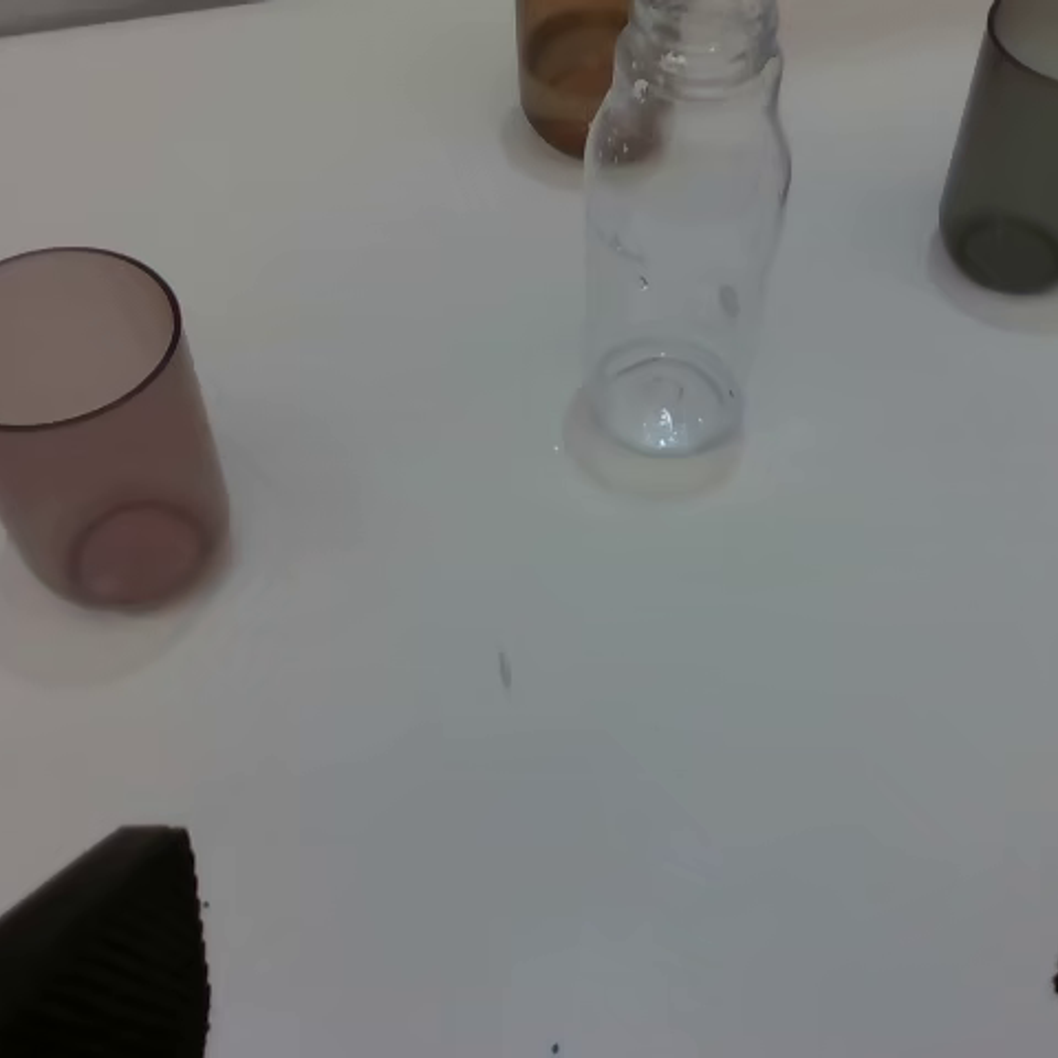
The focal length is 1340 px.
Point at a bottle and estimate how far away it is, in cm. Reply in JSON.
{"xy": [682, 234], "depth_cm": 40.1}
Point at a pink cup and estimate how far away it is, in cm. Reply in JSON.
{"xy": [76, 426], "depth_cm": 34.7}
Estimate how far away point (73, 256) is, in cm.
37.8
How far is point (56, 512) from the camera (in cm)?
37.3
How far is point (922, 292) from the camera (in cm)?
52.0
